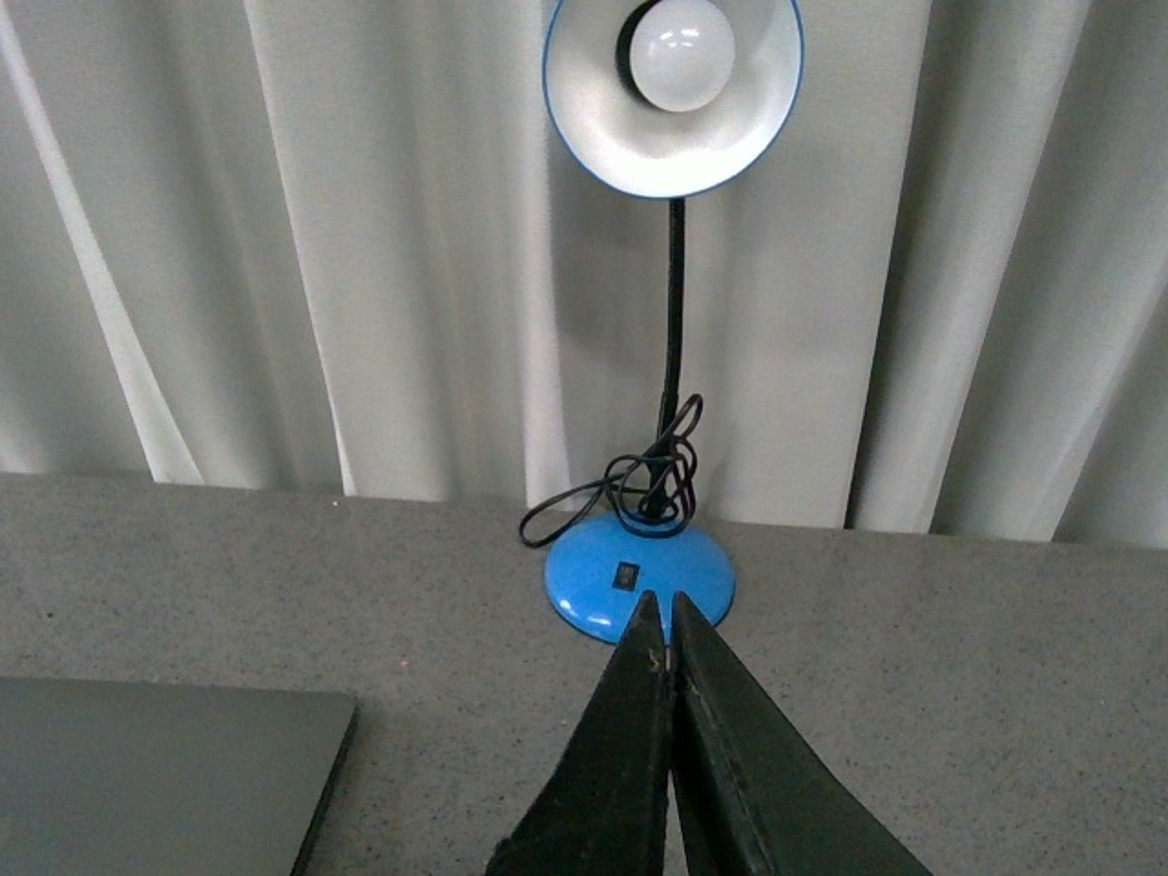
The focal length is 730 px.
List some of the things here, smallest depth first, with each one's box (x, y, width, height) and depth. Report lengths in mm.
1. blue desk lamp: [520, 0, 283, 642]; 333 mm
2. white curtain: [0, 0, 1168, 546]; 497 mm

